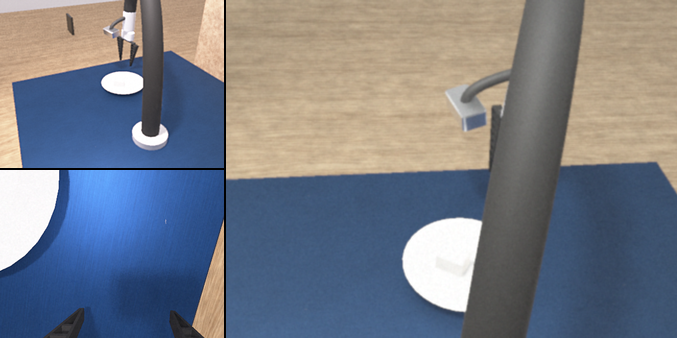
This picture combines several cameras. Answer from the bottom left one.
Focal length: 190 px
Q: camera to the spot at pixel (x=27, y=318) distance pls
A: 16.0 cm
Q: What's the depth of the spot at pixel (x=194, y=307) in this frame?
A: 14.9 cm
Q: Say the depth of the spot at pixel (x=129, y=292).
A: 15.1 cm
Q: What depth does the camera see the spot at pixel (x=116, y=213) at?
A: 14.2 cm
Q: Going by depth from the camera, is the spot at pixel (x=169, y=214) the nearer one relative to the spot at pixel (x=23, y=321)? True or false?
A: true
Q: Let me know the depth of the spot at pixel (x=98, y=305).
A: 15.4 cm
Q: In the actual world, the spot at pixel (x=116, y=213) is how far from the spot at pixel (x=98, y=305)?
A: 7.4 cm
